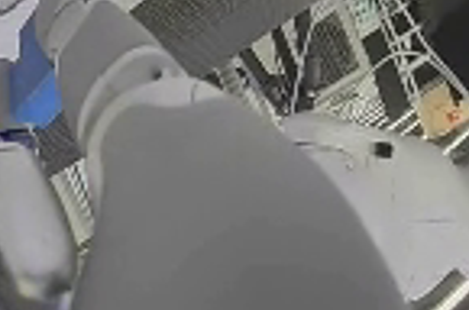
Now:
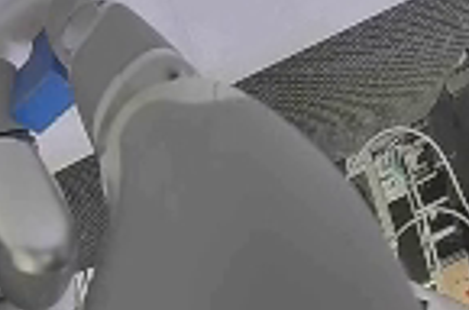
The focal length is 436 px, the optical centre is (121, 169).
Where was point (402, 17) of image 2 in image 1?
out of view
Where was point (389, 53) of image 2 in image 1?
out of view
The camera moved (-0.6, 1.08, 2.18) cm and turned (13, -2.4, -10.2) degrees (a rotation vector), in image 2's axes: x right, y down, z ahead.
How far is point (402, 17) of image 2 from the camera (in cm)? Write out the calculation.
Same point in image 1: out of view, so can't triangulate
Depth by eye ≈ 24.1 cm
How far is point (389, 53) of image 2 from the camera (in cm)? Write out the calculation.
Same point in image 1: out of view, so can't triangulate
Depth by eye ≈ 28.6 cm
